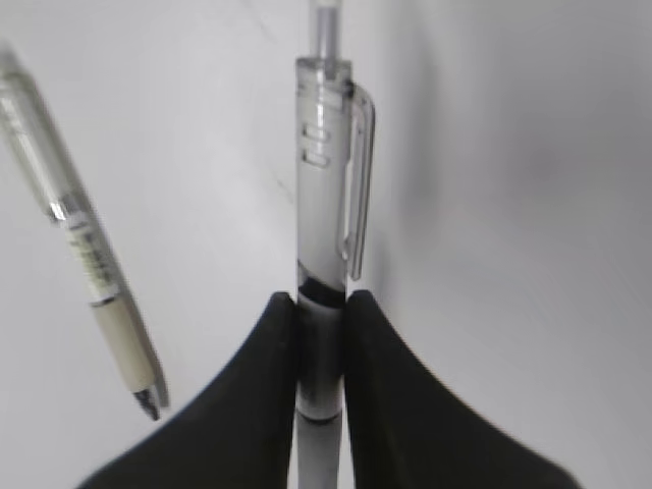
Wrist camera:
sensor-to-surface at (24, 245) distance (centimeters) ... 19.2
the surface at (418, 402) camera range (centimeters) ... 7.4
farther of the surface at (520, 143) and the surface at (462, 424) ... surface at (520, 143)
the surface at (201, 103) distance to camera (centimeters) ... 17.0
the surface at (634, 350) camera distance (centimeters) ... 18.2
